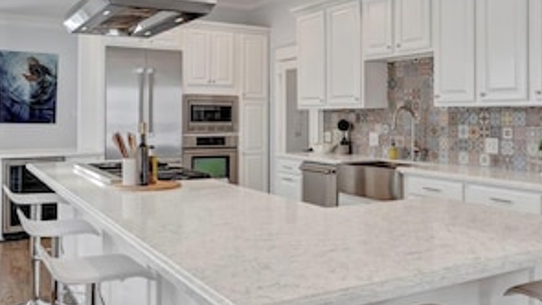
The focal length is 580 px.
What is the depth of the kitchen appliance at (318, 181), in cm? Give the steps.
Endpoints: (318, 161), (318, 206)
Real size ≈ 35.6 cm
Size in pixels = 206 - 161 = 45 px
Distance = focal length × real size / size in pixels = 580 × 35.6 / 45 = 458.8 cm
